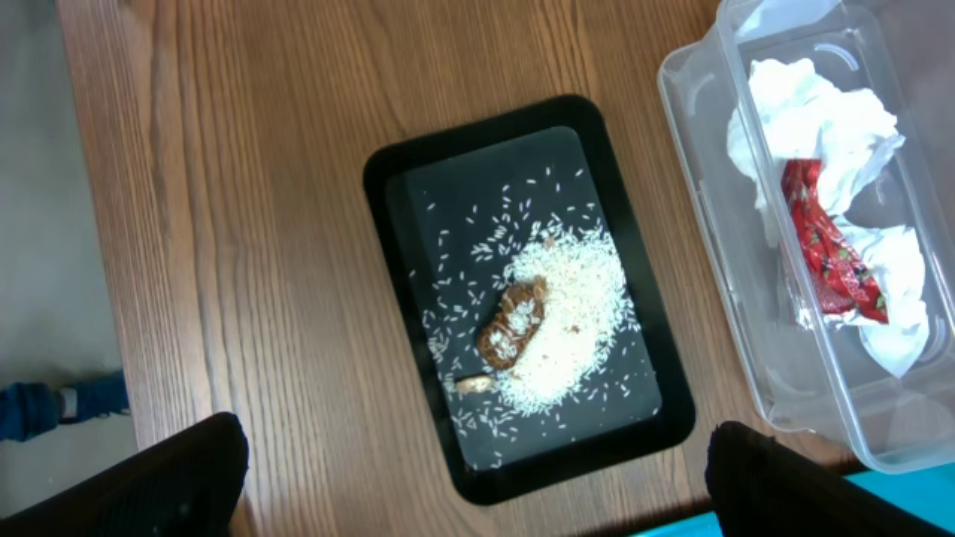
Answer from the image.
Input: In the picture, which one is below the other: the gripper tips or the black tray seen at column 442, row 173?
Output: The gripper tips.
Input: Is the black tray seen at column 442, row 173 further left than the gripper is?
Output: Yes.
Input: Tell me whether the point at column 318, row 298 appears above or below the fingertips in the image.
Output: Above.
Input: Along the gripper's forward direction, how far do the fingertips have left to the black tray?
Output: 31.9 cm.
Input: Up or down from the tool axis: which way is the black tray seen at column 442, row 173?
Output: Down.
